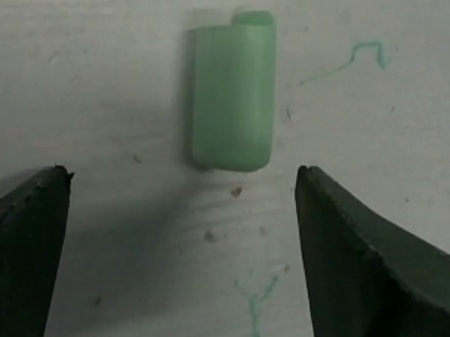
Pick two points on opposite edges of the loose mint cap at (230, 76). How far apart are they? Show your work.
True size ≈ 4.1 cm
Edges: (230, 19), (230, 170)
Size in the image = 170 - 19 = 151 px
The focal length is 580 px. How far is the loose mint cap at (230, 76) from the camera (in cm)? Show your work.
Depth = focal length × true size / size in the image = 580 × 4.1 / 151 = 15.7 cm
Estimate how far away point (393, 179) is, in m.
0.199
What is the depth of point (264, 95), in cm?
15.9
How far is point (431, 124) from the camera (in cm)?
20.5
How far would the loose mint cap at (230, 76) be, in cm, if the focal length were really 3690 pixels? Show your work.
Depth = focal length × true size / size in the image = 3690 × 4.1 / 151 = 100.2 cm
